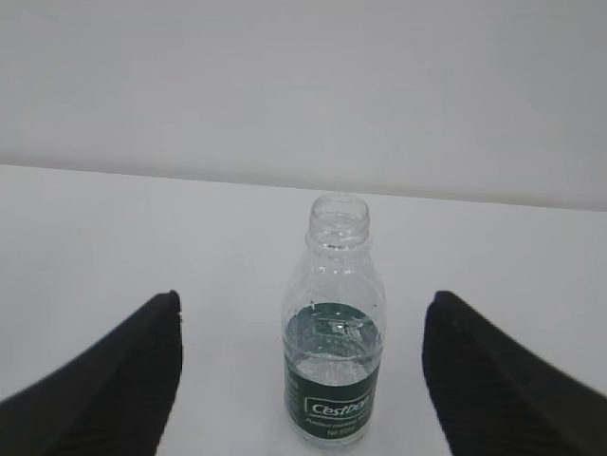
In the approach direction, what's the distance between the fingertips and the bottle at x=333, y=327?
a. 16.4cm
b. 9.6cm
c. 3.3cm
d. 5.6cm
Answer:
b.
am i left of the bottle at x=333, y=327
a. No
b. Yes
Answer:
b.
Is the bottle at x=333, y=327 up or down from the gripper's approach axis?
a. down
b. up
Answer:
a.
